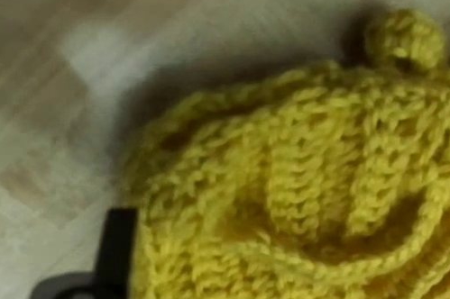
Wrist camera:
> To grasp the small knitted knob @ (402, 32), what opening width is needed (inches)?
0.9
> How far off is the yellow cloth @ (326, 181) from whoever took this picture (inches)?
7.5
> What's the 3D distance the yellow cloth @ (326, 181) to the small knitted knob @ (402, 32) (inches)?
1.8
